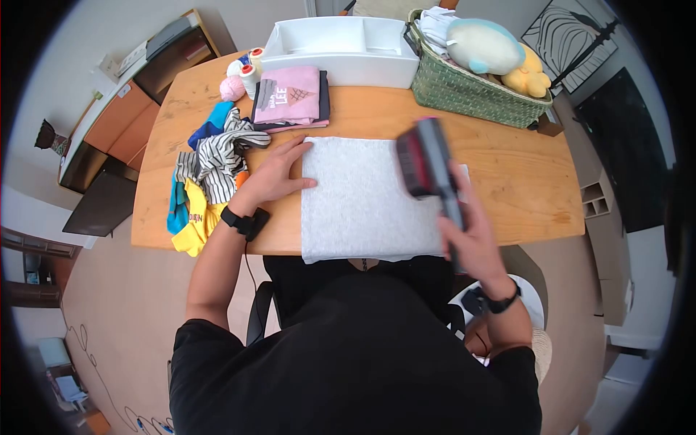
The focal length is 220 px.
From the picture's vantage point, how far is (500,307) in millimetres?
278

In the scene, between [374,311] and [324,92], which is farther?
[324,92]

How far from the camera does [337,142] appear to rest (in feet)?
1.573

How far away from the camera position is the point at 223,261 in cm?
34.7

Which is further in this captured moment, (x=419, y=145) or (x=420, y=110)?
(x=420, y=110)

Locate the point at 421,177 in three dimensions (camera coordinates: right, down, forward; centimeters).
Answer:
(11.8, -6.2, 31.9)

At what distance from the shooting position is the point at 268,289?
21.64 inches

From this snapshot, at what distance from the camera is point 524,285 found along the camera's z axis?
77.1cm

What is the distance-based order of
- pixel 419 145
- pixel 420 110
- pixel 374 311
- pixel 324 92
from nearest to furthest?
pixel 419 145 < pixel 374 311 < pixel 324 92 < pixel 420 110

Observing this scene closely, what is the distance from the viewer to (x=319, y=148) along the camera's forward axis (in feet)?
1.562

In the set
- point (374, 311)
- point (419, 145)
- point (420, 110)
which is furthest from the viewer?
point (420, 110)

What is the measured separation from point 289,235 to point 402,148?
27.9 centimetres

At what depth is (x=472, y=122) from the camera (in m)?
0.493

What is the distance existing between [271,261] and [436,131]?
489 millimetres

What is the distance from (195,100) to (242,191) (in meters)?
0.441

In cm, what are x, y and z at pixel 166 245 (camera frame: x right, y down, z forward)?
(-46.5, 7.0, 45.0)

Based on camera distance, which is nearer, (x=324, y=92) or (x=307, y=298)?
(x=324, y=92)

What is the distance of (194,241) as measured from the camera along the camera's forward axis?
16.65 inches

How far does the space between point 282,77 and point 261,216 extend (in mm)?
312

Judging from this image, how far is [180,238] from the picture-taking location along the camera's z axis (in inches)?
16.24

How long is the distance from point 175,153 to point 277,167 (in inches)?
14.81

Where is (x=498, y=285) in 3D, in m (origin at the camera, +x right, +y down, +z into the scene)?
(0.225, 0.095, 0.256)

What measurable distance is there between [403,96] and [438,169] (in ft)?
1.026
